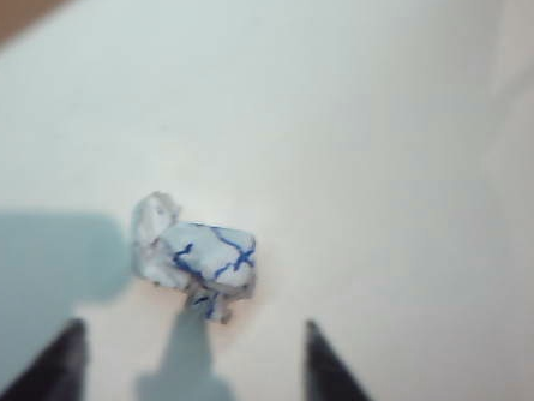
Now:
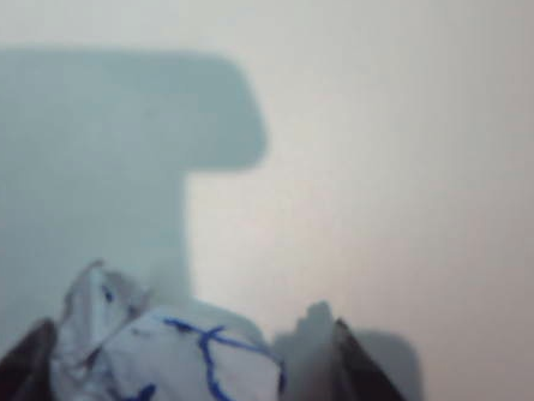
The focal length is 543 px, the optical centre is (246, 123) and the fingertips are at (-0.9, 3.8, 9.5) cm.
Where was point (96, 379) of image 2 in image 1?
[158, 254]
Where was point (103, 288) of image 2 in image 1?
[157, 208]
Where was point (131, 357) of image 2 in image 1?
[176, 236]
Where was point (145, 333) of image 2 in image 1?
[181, 228]
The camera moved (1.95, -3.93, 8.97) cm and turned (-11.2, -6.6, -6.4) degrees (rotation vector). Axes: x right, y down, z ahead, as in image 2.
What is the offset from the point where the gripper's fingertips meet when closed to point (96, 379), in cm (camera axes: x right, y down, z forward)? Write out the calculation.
Match in image 1: (158, 254)
Lens distortion: small
With the camera's turn undone = (158, 254) rotated by (11.2, 6.6, 6.4) degrees = (215, 138)
Shift in y = 138 - 379 = -241 px
Pixels from centre = 138 - 123 = 15 px
Depth = (focal length × move down - pixels from centre × move ahead) / shift = (543 × (-3.93) - 15 × 8.97) / (-241) = (-2133.99 - 134.55) / (-241) = -2268.54 / (-241) = 9.4 cm
Right of the camera = (x - centre x) × depth / focal length = (96 - 246) × 9.4 / 543 = -2.6 cm
Down from the camera = (y - centre y) × depth / focal length = (379 - 123) × 9.4 / 543 = 4.4 cm
From the fingertips = (right, down, depth) - fingertips = (-2.6, 4.4, 9.4) - (-0.9, 3.8, 9.5) = (-1.7, 0.6, -0.1) cm
Between the fingers? yes
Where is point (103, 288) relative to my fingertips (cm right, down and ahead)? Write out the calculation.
Match in image 1: (157, 208)
Lens distortion: small
With the camera's turn undone = (157, 208) rotated by (11.2, 6.6, 6.4) degrees = (218, 94)
Shift in y = 94 - 288 = -194 px
Pixels from centre = 94 - 123 = -29 px
Depth = (focal length × move down - pixels from centre × move ahead) / shift = (543 × (-3.93) - (-29) × 8.97) / (-194) = (-2133.99 - (-260.13)) / (-194) = -1873.86 / (-194) = 9.7 cm
Right of the camera = (x - centre x) × depth / focal length = (103 - 246) × 9.7 / 543 = -2.6 cm
Down from the camera = (y - centre y) × depth / focal length = (288 - 123) × 9.7 / 543 = 2.9 cm
From the fingertips = (right, down, depth) - fingertips = (-2.6, 2.9, 9.7) - (-0.9, 3.8, 9.5) = (-1.7, -0.9, 0.2) cm
Between the fingers? maybe
